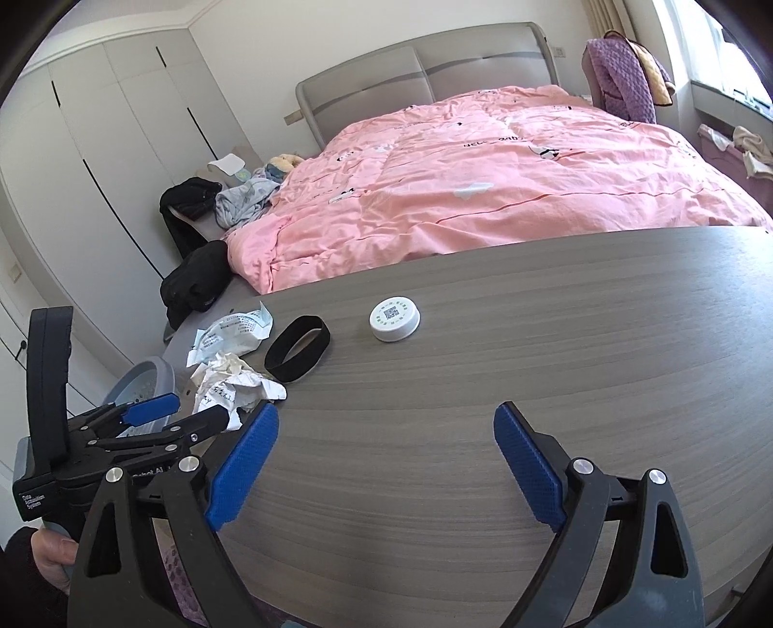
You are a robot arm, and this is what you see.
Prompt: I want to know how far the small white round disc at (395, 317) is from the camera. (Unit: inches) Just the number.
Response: 9.1

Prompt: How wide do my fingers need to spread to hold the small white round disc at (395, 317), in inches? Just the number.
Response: 1.5

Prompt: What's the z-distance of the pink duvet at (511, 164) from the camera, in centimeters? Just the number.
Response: 57.2

